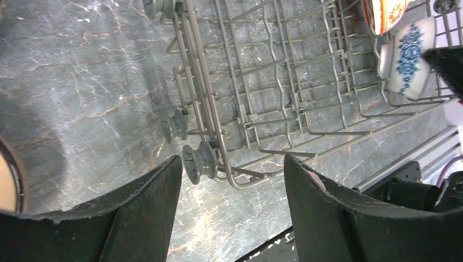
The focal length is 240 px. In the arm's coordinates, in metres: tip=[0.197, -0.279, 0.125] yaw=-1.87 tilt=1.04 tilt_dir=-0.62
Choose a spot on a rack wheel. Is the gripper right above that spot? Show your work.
Rack wheel: pixel (200, 159)
Where the gripper would land: (219, 160)
Error right in the image ≈ -0.013 m
Error up in the image ≈ 0.000 m
Image right, in the arm's axes = (cos(yaw), sin(yaw)) = (cos(-1.87), sin(-1.87)) = (-0.295, -0.956)
Image up, in the arm's axes = (-sin(yaw), cos(yaw)) = (0.956, -0.295)
Move = error right * image right + error up * image up = -0.013 * (-0.295, -0.956) + 0.000 * (0.956, -0.295) = (0.004, 0.012) m
New position = tip + move = (0.197, -0.279) + (0.004, 0.012) = (0.201, -0.267) m
Length of the move = sqrt(0.004^2 + 0.012^2) = 0.013 m
Lined up (within 0.02 m)? 0.013 < 0.02, so yes
